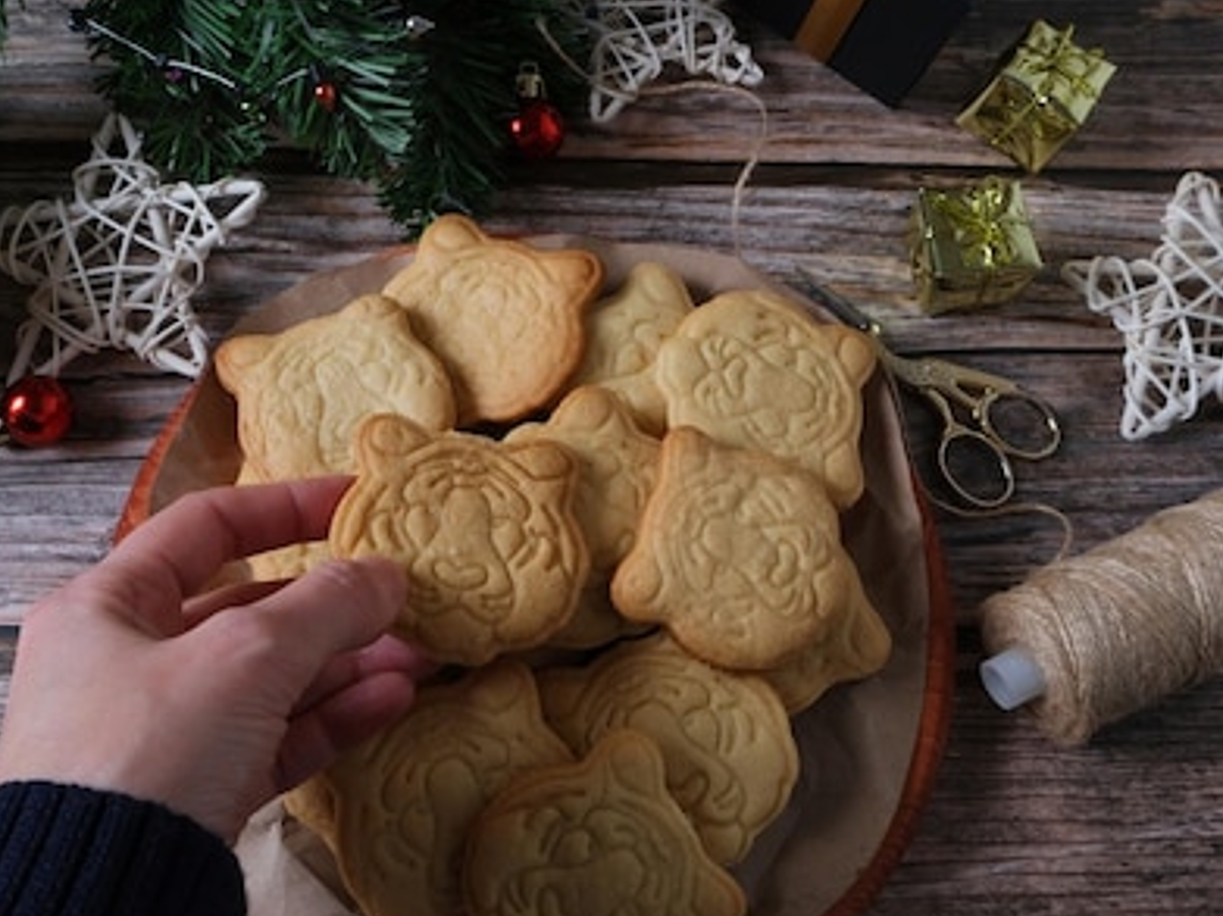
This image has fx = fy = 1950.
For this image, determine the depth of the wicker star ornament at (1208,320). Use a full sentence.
The wicker star ornament at (1208,320) lies at roughly 24.4 inches from the camera.
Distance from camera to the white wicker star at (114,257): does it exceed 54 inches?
no
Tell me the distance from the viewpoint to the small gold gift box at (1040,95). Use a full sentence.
The estimated depth of the small gold gift box at (1040,95) from the camera is 25.1 inches.
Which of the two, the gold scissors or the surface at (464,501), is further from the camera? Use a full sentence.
Out of the gold scissors and the surface at (464,501), the one further from the camera is the gold scissors.
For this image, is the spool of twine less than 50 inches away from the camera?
yes
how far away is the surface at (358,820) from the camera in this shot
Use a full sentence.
The range from the camera to the surface at (358,820) is 20.6 inches.
